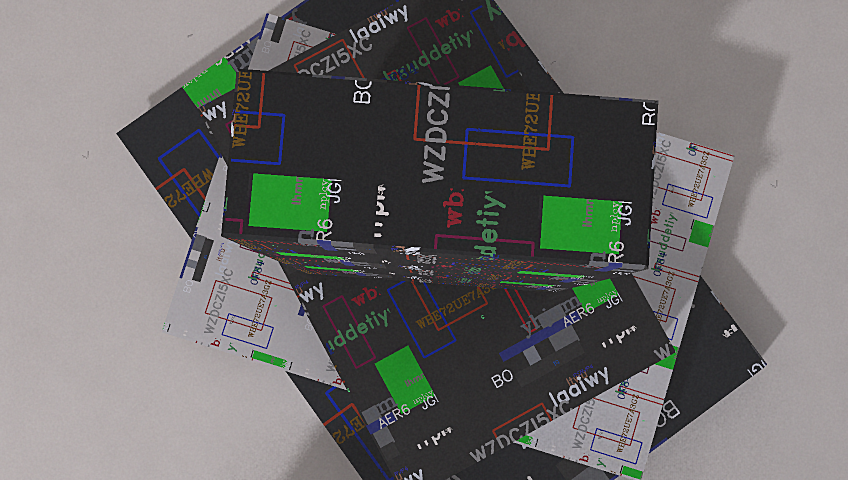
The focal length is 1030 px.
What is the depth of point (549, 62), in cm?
47.0
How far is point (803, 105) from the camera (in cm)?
46.8
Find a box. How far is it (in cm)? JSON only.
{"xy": [440, 181], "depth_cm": 22.9}
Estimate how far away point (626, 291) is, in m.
0.396
